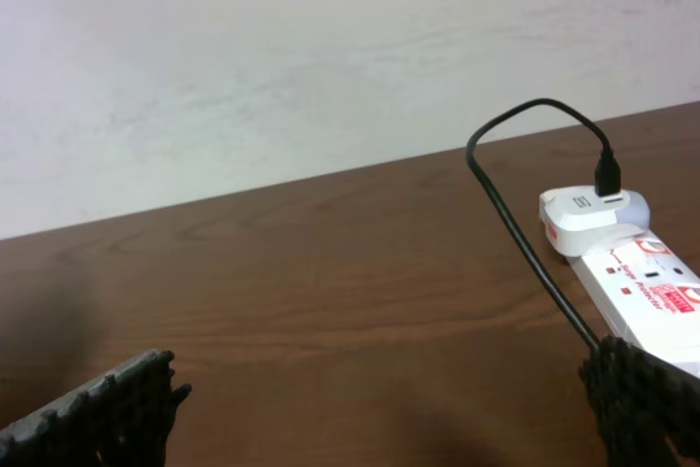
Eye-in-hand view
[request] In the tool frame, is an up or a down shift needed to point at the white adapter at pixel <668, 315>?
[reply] down
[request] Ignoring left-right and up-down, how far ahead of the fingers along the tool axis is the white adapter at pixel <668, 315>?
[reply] roughly 5.6 inches
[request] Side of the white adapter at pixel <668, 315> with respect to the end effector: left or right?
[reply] right
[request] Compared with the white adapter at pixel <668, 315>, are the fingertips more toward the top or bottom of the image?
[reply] bottom
